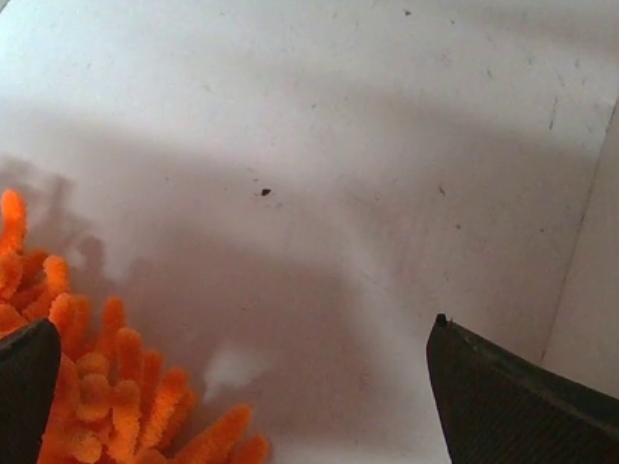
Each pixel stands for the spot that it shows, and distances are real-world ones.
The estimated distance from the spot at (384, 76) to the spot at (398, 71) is 6 millimetres.
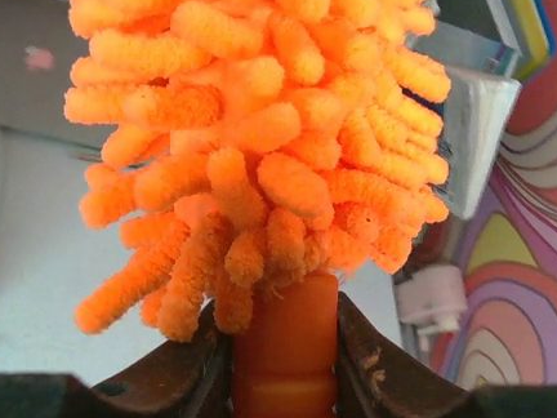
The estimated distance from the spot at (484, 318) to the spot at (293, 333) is 580 millimetres.
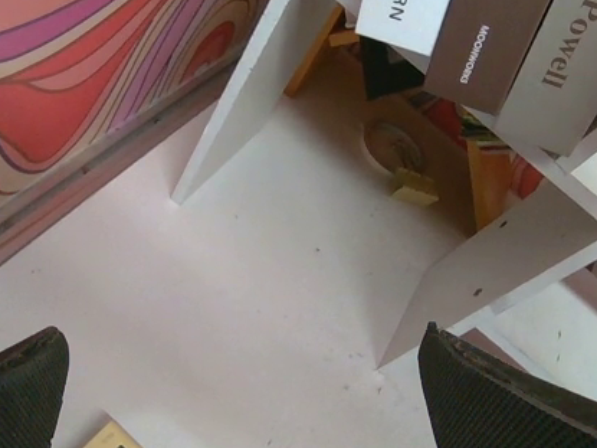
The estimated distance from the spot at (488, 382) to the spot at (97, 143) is 531 millimetres.
